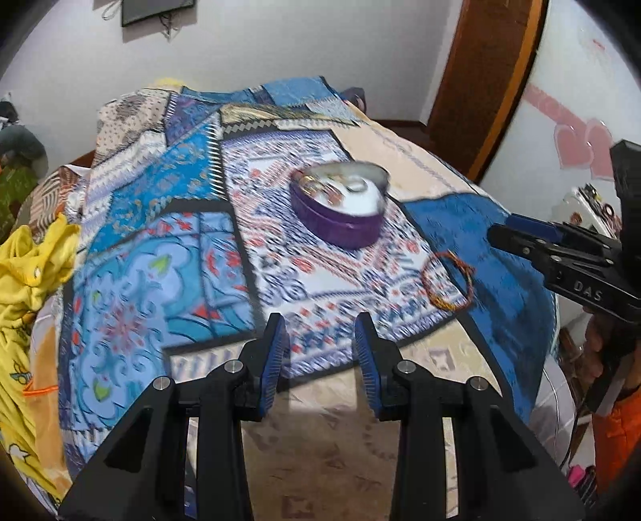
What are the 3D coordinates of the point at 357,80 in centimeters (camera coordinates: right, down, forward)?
(26.5, -128.1, 142.3)

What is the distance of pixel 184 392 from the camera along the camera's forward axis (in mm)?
64

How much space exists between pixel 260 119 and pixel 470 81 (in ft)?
6.30

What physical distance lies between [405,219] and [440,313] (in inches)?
4.25

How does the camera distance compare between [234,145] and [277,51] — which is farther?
[277,51]

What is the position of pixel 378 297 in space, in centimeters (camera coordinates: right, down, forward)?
(4.2, 2.9, 17.5)

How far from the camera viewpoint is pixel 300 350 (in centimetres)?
13.7

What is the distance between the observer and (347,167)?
25.2 cm

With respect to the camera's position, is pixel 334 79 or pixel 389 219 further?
pixel 334 79

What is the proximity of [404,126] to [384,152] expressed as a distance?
6.731ft

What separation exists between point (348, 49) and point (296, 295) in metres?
1.75

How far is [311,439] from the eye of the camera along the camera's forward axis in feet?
0.34

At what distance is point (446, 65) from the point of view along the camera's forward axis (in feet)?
4.57

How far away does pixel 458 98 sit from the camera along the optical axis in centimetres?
143.2

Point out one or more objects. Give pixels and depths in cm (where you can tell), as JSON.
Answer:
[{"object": "red-orange beaded bracelet", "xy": [449, 281]}, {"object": "purple heart-shaped jewelry box", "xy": [341, 204]}, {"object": "yellow garment", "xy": [28, 289]}, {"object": "patterned bedspread", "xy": [168, 241], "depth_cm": 15.6}]

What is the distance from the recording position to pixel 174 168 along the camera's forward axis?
0.814 feet

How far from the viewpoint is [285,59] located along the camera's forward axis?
3.653 ft

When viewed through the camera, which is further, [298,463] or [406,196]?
[406,196]
